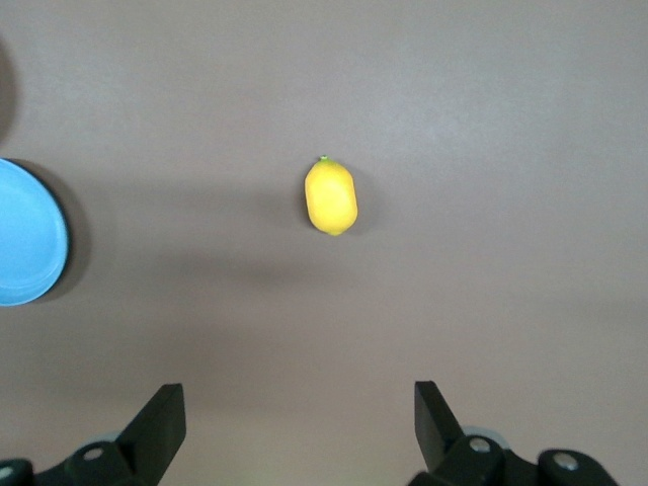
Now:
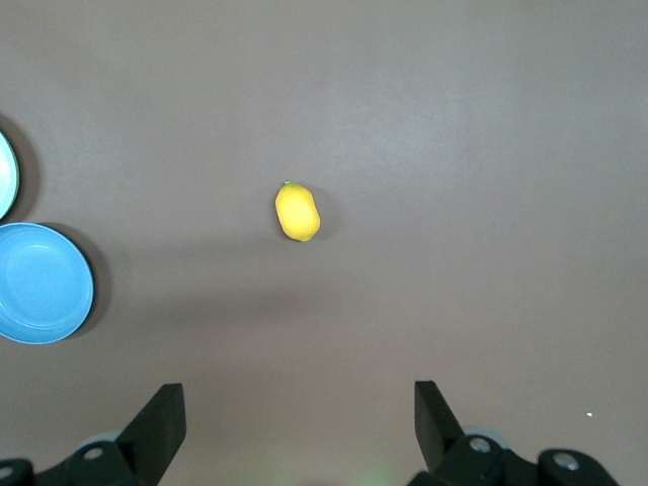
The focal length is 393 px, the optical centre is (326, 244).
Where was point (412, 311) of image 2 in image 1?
[446, 337]
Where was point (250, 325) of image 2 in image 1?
[250, 321]
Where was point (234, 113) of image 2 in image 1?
[270, 58]
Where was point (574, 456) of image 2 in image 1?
on the gripper
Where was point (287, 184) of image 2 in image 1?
[323, 160]
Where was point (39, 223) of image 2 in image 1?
[7, 158]
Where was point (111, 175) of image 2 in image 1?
[105, 113]
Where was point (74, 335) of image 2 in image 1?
[41, 299]
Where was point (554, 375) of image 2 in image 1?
[598, 436]
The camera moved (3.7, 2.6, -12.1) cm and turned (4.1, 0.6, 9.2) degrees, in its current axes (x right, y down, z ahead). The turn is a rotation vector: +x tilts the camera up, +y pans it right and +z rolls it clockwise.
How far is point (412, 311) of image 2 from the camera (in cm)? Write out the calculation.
Same point in image 1: (446, 337)
Lens distortion: small
Corrected for the turn = (446, 337) rotated by (-4.1, -0.6, -9.2) degrees = (459, 346)
Shift in x = 459 - 412 = 47 px
Pixels from centre = 459 - 326 = 133 px
Depth = (focal length × move right - pixels from centre × move ahead) / shift = (393 × 3.7 - 133 × (-12.1)) / 47 = (1454.1 - (-1609.3)) / 47 = 3063.4 / 47 = 65.2 cm
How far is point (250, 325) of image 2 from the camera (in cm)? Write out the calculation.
Same point in image 1: (250, 321)
Lens distortion: small
Corrected for the turn = (250, 321) rotated by (-4.1, -0.6, -9.2) degrees = (260, 363)
Shift in y = 363 - 325 = 38 px
Pixels from centre = 363 - 244 = 119 px
Depth = (focal length × move down - pixels from centre × move ahead) / shift = (393 × 2.6 - 119 × (-12.1)) / 38 = (1021.8 - (-1439.9)) / 38 = 2461.7 / 38 = 64.8 cm
